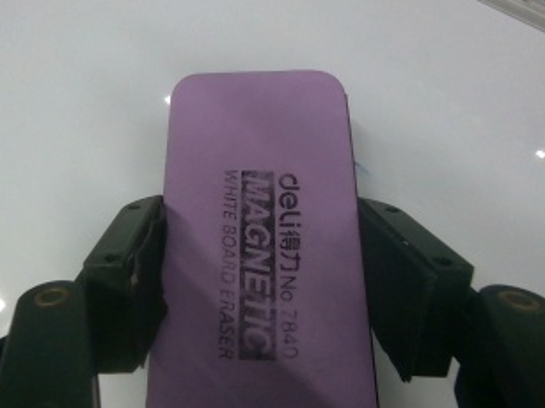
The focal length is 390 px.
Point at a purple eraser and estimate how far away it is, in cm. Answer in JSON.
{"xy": [260, 355], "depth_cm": 7.8}
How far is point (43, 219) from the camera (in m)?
0.13
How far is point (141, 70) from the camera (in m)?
0.15
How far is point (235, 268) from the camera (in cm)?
8.3
